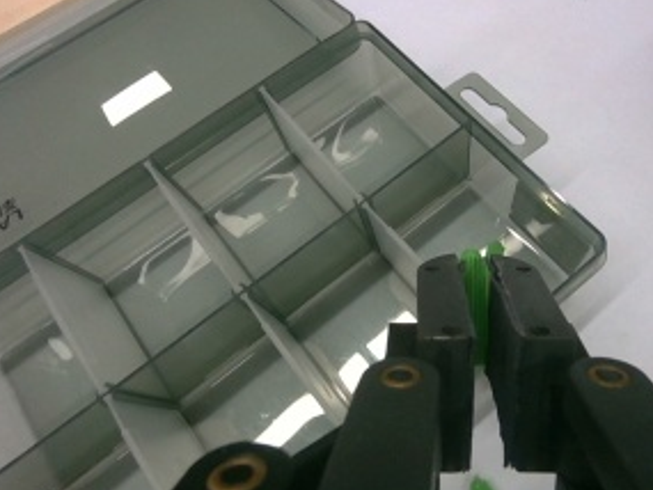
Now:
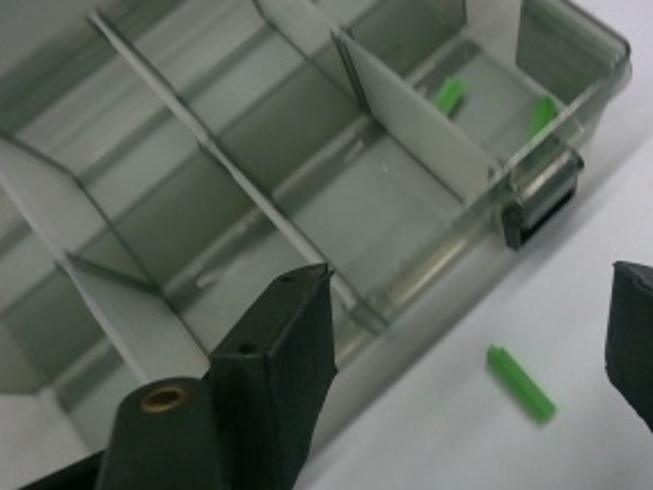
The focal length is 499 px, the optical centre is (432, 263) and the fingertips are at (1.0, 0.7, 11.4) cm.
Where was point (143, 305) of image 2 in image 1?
[163, 420]
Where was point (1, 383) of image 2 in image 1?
out of view
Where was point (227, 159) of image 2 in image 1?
[256, 302]
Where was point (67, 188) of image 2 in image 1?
[97, 297]
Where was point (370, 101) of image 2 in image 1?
[379, 244]
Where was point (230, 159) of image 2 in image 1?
[257, 301]
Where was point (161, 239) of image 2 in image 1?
[188, 361]
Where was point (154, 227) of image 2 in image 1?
[184, 355]
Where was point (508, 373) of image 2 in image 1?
out of view
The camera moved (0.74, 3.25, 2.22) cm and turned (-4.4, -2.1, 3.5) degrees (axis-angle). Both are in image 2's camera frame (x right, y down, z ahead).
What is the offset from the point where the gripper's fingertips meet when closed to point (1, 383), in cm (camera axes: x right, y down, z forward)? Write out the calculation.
Same point in image 1: out of view, so can't triangulate
Estimated depth: about 14.2 cm
Right of the camera = (x - centre x) * depth / focal length = (1 - 432) * 14.2 / 499 = -12.3 cm
Down from the camera = (y - centre y) * depth / focal length = (383 - 263) * 14.2 / 499 = 3.4 cm
Offset = (right, down, depth) - fingertips = (-12.3, 3.4, 14.2) - (1.0, 0.7, 11.4) = (-13.3, 2.7, 2.8) cm
Between the fingers? no
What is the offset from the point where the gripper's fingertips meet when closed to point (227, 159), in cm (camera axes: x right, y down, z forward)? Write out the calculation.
Same point in image 1: (256, 302)
Lens distortion: small
Without the rotation = (256, 302) rotated by (4.4, 2.1, -3.5) degrees = (278, 273)
Disparity in y = 273 - 159 = 114 px
Pixels from centre = 273 - 263 = 10 px
Depth = (focal length * move down - pixels from centre * move ahead) / disparity = (499 * 3.25 - 10 * 2.22) / 114 = (1621.75 - 22.2) / 114 = 1599.55 / 114 = 14.0 cm
Right of the camera = (x - centre x) * depth / focal length = (227 - 432) * 14.0 / 499 = -5.8 cm
Down from the camera = (y - centre y) * depth / focal length = (159 - 263) * 14.0 / 499 = -2.9 cm
Offset = (right, down, depth) - fingertips = (-5.8, -2.9, 14.0) - (1.0, 0.7, 11.4) = (-6.8, -3.6, 2.6) cm
Between the fingers? no
